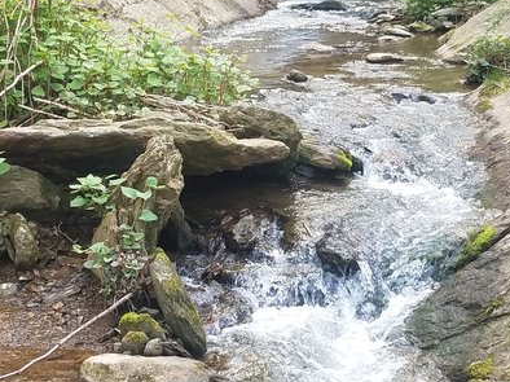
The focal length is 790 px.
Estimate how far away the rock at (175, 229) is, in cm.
536.7
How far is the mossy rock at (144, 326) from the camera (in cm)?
426.2
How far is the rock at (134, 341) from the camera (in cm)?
416.4
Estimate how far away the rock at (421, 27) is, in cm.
1181.2
